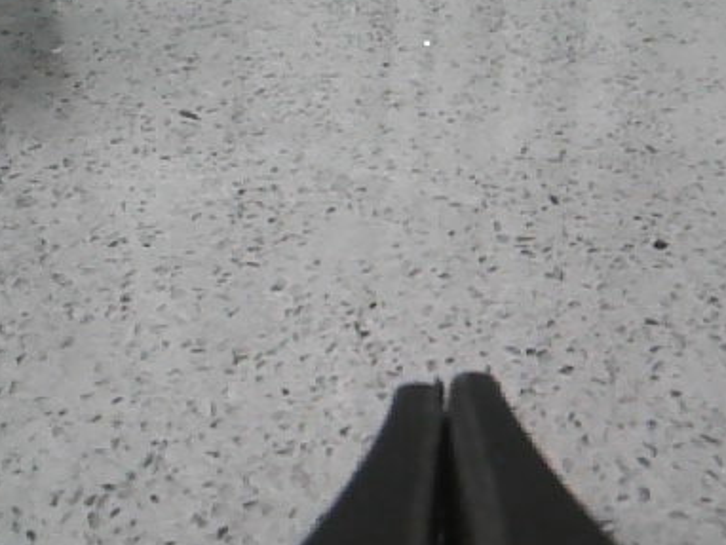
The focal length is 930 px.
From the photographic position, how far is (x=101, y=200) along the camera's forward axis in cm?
22.5

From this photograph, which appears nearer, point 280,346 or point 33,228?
point 280,346

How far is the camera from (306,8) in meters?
0.298

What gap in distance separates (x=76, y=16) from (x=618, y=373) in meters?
0.212

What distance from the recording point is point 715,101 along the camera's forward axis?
243 millimetres

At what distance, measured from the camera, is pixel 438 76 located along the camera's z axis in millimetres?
261

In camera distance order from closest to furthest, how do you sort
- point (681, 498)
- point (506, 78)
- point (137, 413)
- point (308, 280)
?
1. point (681, 498)
2. point (137, 413)
3. point (308, 280)
4. point (506, 78)

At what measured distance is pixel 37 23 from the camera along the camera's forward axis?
296 millimetres

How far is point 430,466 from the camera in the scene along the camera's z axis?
92mm

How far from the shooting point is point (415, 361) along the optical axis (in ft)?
0.592

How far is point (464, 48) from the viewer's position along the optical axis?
10.74 inches

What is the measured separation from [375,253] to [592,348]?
52 millimetres

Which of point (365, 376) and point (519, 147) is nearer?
point (365, 376)

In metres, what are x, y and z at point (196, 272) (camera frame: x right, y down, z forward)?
(-0.035, 0.000, 0.204)

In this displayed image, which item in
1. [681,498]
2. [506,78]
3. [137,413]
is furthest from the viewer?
[506,78]

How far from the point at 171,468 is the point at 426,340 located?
5.2 centimetres

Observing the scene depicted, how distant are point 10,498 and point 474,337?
8.5cm

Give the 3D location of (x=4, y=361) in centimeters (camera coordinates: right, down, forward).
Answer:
(-6.8, 1.7, 18.8)

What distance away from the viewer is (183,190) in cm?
22.6

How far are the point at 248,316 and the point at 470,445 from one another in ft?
0.340

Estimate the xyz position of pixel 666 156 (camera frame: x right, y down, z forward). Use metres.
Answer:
(0.076, -0.029, 0.225)

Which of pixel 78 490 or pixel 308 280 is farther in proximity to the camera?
pixel 308 280

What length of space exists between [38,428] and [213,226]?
60 millimetres
